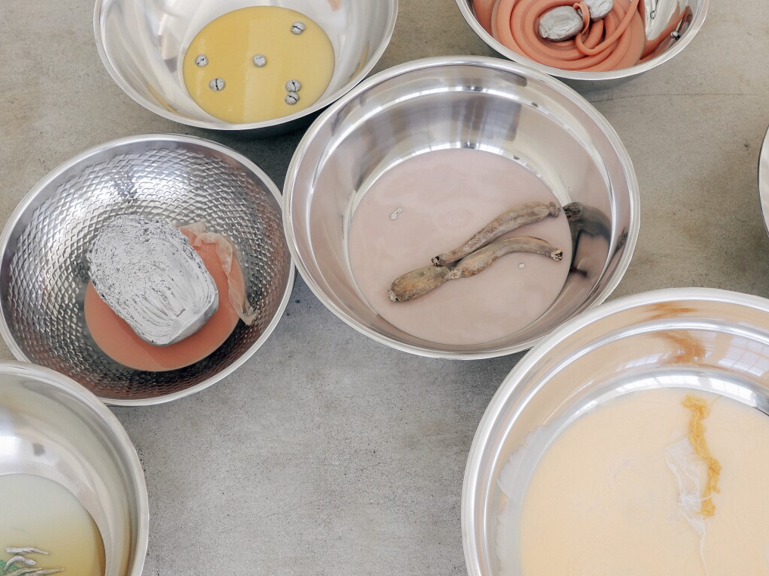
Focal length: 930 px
The width across the dried root stick at (467,265) works out to 1.8 cm.
At its longest, the dried root stick at (467,265) measures roughly 14.6 cm.
